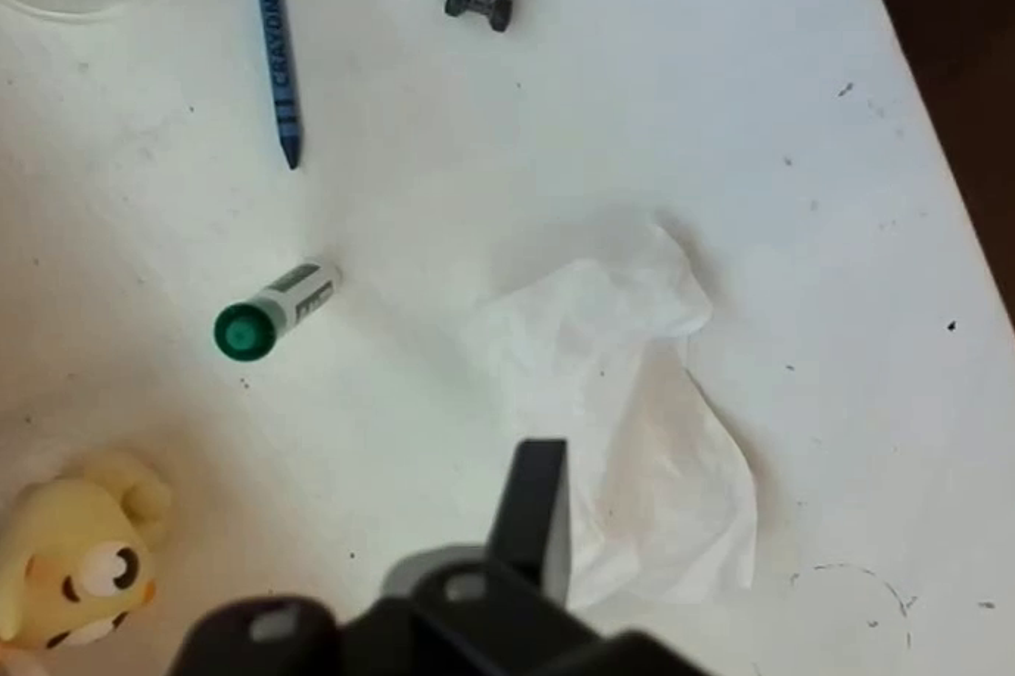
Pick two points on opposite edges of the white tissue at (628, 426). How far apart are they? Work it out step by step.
Actual size ≈ 15.2 cm
Edge pixels: (566, 266), (696, 601)
Size in pixels = √((696 − 566)² + (601 − 266)²) = 359 px
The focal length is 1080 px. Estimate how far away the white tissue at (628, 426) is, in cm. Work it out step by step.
Distance = focal length × actual size / size in pixels = 1080 × 15.2 / 359 = 45.7 cm
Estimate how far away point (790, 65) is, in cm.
44.0
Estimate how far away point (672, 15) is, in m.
0.431
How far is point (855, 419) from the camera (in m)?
0.475
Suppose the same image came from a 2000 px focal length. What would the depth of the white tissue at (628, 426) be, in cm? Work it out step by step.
Distance = focal length × actual size / size in pixels = 2000 × 15.2 / 359 = 84.7 cm
